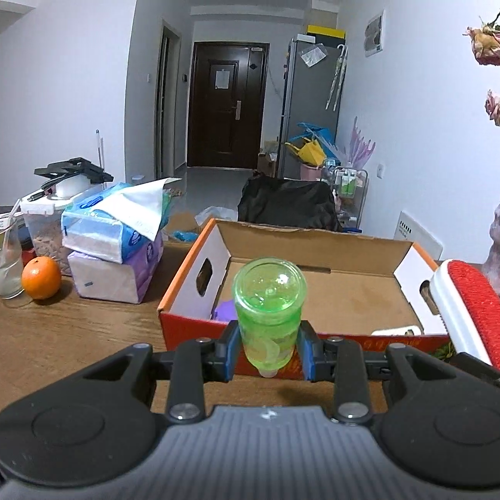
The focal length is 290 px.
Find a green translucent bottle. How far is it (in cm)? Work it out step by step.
Position in the image: (270, 307)
Edge pixels: (238, 323), (302, 310)
Size in pixels = √((302 − 238)² + (323 − 310)²) = 65 px
Real size ≈ 2.8 cm
Depth = focal length × real size ÷ size in pixels = 290 × 2.8 ÷ 65 = 12.5 cm
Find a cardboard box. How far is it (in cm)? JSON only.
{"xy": [310, 246], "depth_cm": 43.4}
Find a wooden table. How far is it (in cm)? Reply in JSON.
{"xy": [60, 339], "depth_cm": 25.7}
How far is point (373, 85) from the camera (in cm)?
169.6
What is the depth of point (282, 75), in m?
3.730
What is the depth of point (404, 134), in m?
1.329
